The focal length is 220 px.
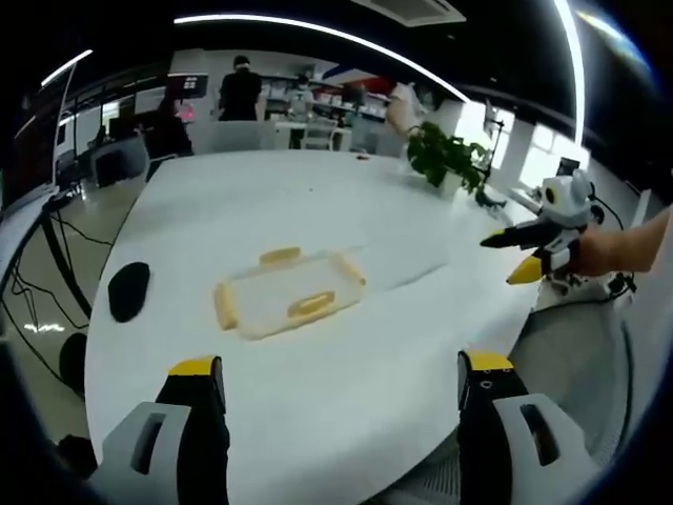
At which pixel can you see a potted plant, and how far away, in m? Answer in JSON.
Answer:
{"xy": [446, 155], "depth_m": 0.731}

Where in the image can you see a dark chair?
(74,362)

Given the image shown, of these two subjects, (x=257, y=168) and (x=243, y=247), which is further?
(x=257, y=168)

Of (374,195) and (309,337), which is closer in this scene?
(309,337)

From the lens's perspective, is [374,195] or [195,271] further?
[374,195]

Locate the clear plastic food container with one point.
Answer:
(290,294)

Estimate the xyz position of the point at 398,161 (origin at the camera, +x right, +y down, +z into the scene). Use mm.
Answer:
(363, -601, 1343)

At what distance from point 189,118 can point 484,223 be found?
10.571ft

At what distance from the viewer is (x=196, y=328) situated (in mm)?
206

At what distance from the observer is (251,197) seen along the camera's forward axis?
502 millimetres

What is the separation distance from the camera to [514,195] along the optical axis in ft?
10.671

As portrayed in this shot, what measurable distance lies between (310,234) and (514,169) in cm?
529.8

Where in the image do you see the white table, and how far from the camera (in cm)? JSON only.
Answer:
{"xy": [347, 210], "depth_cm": 52.5}

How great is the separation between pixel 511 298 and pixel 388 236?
11.93 inches

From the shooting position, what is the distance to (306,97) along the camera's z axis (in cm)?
391.7

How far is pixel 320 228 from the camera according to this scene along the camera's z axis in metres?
0.433

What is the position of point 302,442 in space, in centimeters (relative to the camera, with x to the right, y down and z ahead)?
(-3.5, 16.4, 14.0)

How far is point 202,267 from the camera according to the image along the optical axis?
0.932 ft

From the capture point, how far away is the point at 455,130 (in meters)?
4.479

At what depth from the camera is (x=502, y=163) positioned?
3.765 meters

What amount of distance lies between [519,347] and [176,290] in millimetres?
542
